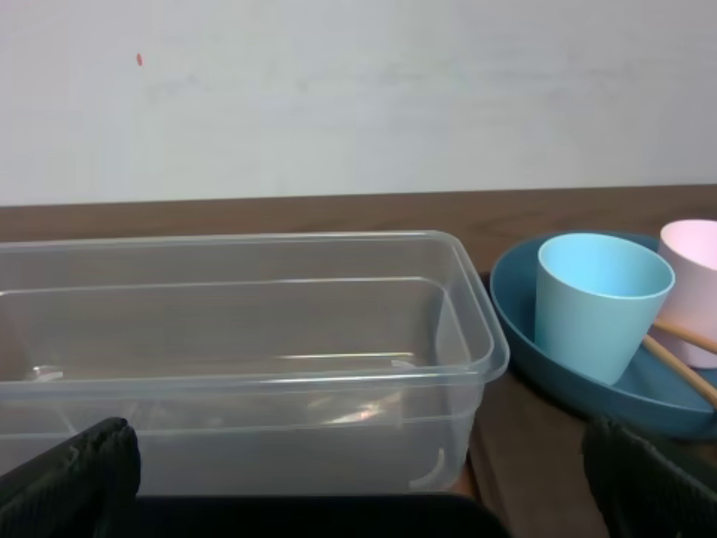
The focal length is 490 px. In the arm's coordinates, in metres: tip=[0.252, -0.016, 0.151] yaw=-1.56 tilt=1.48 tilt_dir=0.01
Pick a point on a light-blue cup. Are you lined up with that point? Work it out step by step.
Light-blue cup: at (605, 277)
Going straight down, the gripper lands: below the picture
Gap right in the picture: about 0.166 m
Gap up in the picture: about 0.210 m
Picture right, in the arm's axes = (cos(yaw), sin(yaw)) = (cos(-1.56), sin(-1.56)) = (0.011, -1.000)
Picture up, in the arm's axes = (-sin(yaw), cos(yaw)) = (1.000, 0.011)
Move = gap right * picture right + gap up * picture up = 0.166 * (0.011, -1.000) + 0.210 * (1.000, 0.011) = (0.212, -0.164) m
New position = tip + move = (0.252, -0.016) + (0.212, -0.164) = (0.464, -0.180) m
Length of the move = sqrt(0.212^2 + (-0.164)^2) = 0.268 m
Lined up (within 0.02 m)? 0.268 >= 0.02, so no
